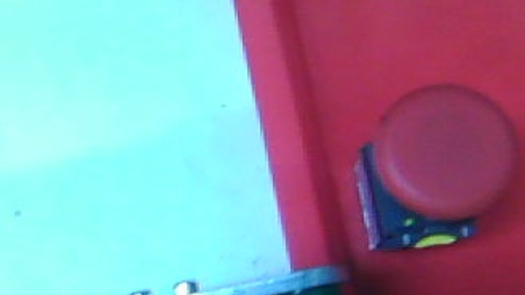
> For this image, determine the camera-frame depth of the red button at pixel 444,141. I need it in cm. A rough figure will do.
Close to 21 centimetres.
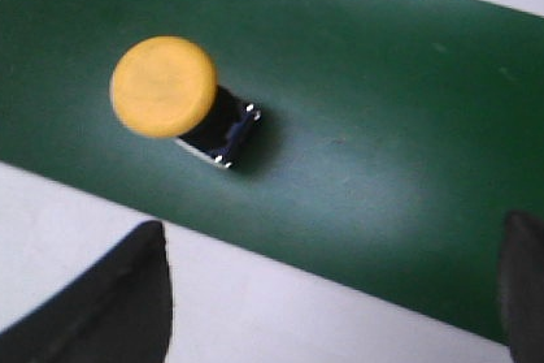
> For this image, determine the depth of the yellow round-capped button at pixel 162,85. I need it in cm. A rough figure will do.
Close to 22 centimetres.
